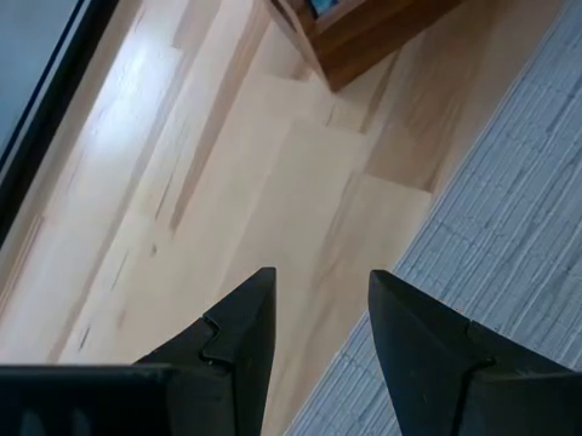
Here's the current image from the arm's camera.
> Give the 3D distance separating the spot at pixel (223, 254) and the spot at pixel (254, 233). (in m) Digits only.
0.022
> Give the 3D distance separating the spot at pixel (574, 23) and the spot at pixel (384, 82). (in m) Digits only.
0.095
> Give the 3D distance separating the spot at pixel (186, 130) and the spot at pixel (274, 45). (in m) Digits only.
0.079
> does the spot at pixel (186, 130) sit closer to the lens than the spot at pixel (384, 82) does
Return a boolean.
false
